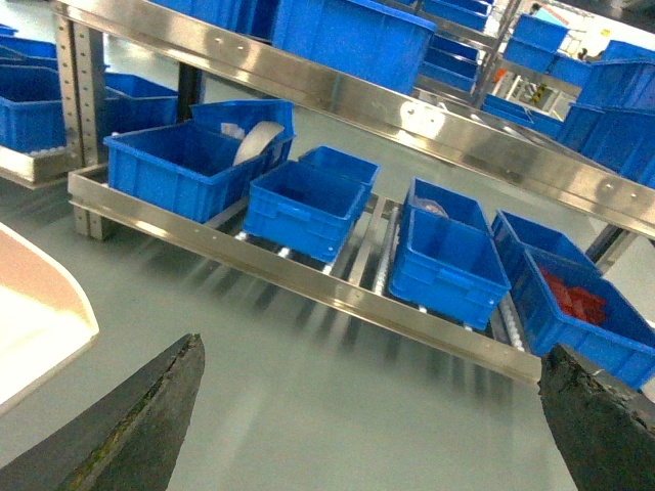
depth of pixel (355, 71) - 92.3 centimeters
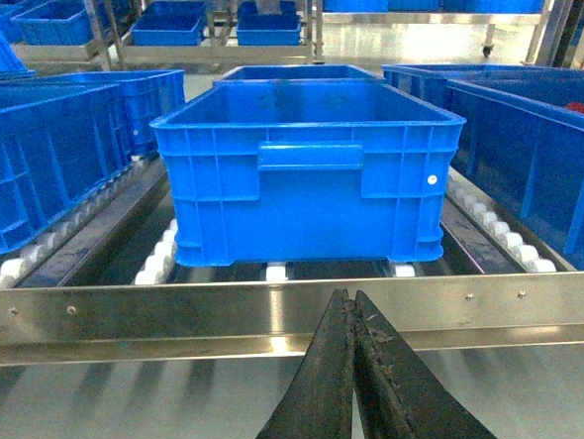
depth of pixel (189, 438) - 60.8 centimeters
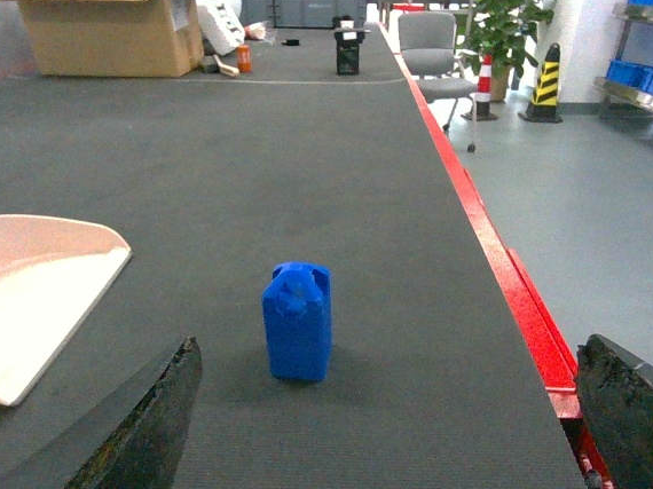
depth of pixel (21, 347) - 40.8 centimeters
